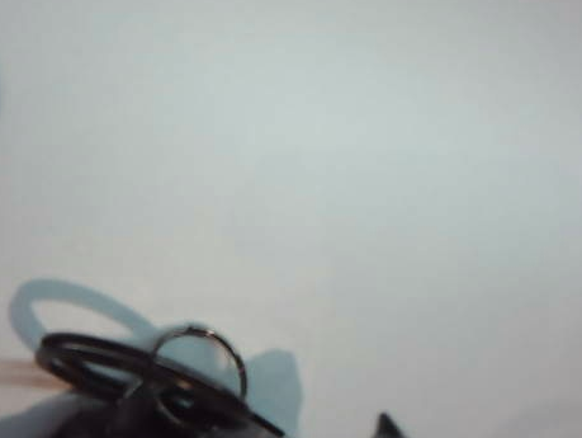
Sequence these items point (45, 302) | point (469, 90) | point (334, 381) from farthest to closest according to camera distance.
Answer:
1. point (469, 90)
2. point (334, 381)
3. point (45, 302)

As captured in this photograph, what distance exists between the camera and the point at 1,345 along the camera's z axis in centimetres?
9.4

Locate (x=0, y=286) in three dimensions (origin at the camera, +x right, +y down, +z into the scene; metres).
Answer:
(-0.047, 0.011, 0.094)

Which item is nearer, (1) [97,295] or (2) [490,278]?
(1) [97,295]

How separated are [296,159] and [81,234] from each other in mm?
45

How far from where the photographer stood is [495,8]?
148mm

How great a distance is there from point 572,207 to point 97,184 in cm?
12.5

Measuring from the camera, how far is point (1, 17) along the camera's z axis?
0.095 m

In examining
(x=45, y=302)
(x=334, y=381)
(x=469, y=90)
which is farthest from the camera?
(x=469, y=90)

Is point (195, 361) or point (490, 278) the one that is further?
point (490, 278)

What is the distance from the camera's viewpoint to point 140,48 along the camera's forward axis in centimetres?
10.6

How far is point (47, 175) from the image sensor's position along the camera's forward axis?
0.320ft

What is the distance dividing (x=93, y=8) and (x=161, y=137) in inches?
1.00

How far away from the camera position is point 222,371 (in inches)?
4.37

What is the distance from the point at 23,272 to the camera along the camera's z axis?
95mm

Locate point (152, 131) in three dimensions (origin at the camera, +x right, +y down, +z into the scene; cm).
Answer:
(-2.6, -1.6, 10.6)

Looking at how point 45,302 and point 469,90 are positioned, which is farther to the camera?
point 469,90

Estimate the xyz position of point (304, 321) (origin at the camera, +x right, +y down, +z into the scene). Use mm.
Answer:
(3, 21, 119)

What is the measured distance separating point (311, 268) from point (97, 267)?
4.3 centimetres

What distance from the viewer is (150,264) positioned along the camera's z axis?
0.105 m

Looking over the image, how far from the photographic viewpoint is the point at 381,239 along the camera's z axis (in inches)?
5.08

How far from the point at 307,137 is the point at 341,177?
12 millimetres

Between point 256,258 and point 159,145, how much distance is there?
0.029 m
